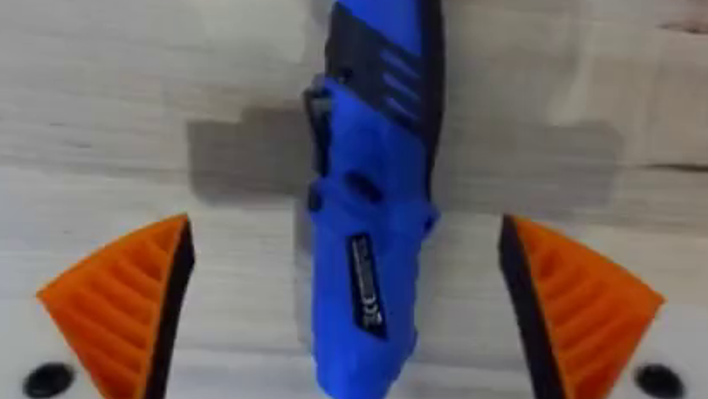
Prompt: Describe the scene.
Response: A blue and black handheld tool, which looks like a folding utility knife, lies on a pale wooden surface. Two orange and black gripper fingers reach in from the lower left and lower right. The picture is somewhat blurry, and soft shadows fall on either side of the tool.

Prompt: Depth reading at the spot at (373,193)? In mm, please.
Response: 244 mm

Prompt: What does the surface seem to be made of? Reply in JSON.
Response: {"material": "wood"}

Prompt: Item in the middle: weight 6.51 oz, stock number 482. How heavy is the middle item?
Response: The middle item weighs 6.51 oz.

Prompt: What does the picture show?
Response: A blue and black tool resembling a utility knife lies on a light wooden surface between two orange gripper fingers.

